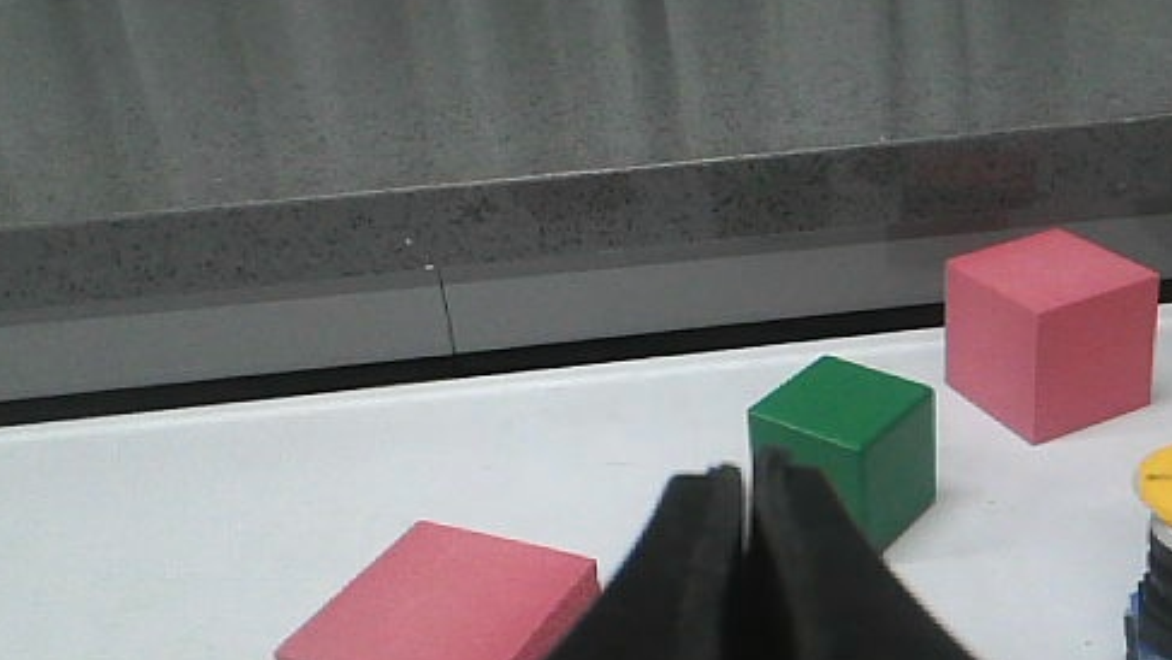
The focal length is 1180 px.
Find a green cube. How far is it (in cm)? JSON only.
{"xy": [845, 446], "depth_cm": 39.4}
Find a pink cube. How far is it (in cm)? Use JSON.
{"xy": [429, 653], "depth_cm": 30.0}
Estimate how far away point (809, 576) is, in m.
0.092
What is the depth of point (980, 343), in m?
0.483
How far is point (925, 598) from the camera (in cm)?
39.4
